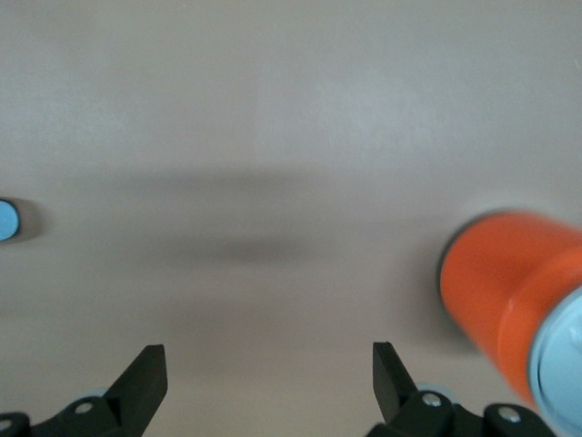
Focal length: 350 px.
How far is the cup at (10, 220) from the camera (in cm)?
51.1
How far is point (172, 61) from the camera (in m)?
0.453
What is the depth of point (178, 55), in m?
0.450
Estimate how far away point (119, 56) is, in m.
0.456
